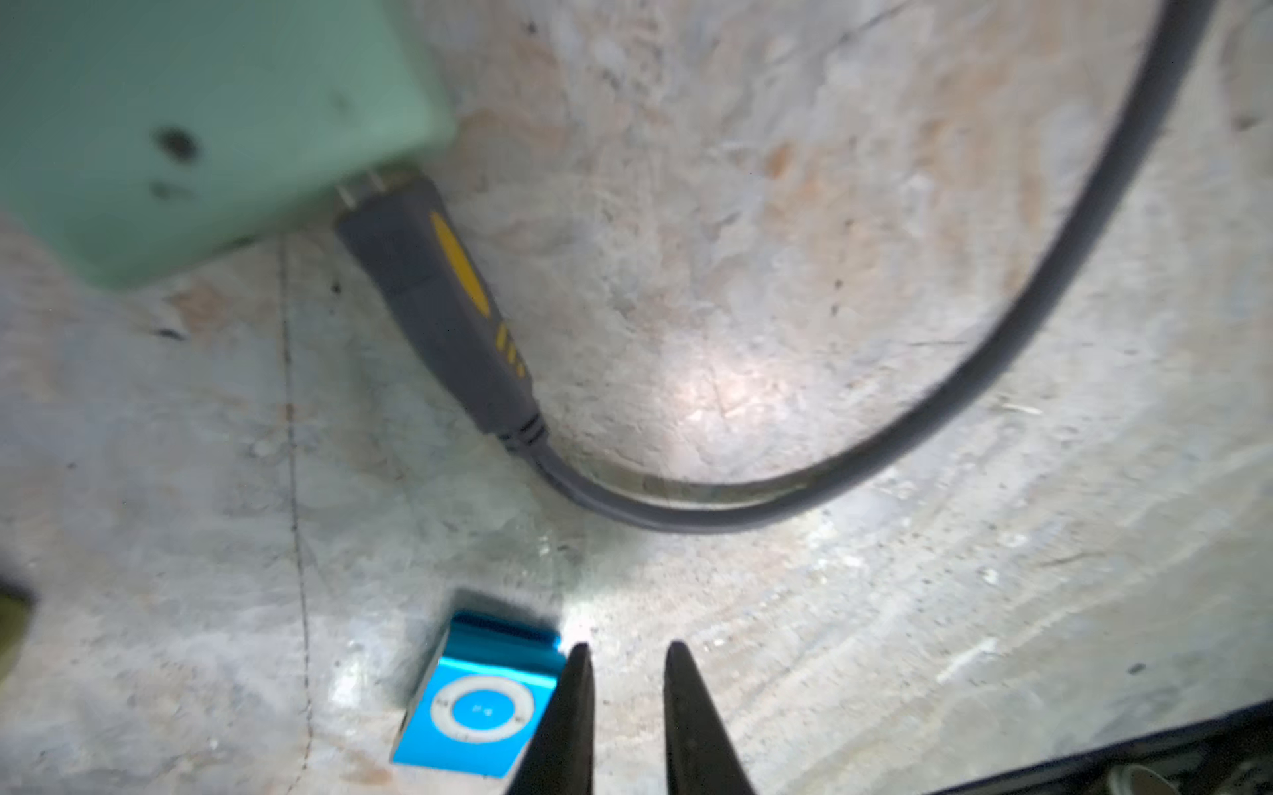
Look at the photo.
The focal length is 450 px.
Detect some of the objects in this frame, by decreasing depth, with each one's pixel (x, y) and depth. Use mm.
1. blue mp3 player: [487, 688]; 98 mm
2. black cable: [1157, 86]; 76 mm

